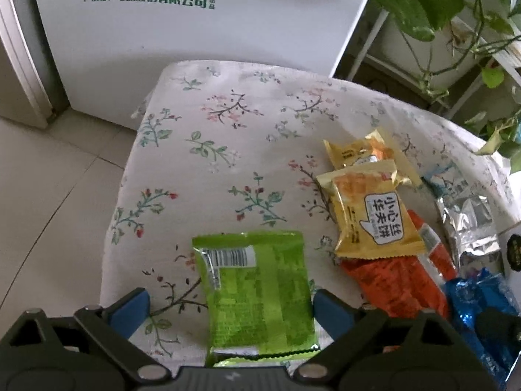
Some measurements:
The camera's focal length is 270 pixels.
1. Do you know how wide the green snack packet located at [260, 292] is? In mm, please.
Measured across, the green snack packet located at [260, 292] comes to 57 mm.
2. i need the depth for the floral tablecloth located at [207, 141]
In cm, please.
The floral tablecloth located at [207, 141] appears at a camera distance of 20.8 cm.
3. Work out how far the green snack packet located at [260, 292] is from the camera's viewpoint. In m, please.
The green snack packet located at [260, 292] appears at a camera distance of 0.143 m.
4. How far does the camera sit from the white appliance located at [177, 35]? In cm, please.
From the viewpoint of this photo, the white appliance located at [177, 35] is 28.8 cm away.
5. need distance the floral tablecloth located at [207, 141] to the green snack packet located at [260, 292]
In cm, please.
distance from the floral tablecloth located at [207, 141] to the green snack packet located at [260, 292] is roughly 12.6 cm
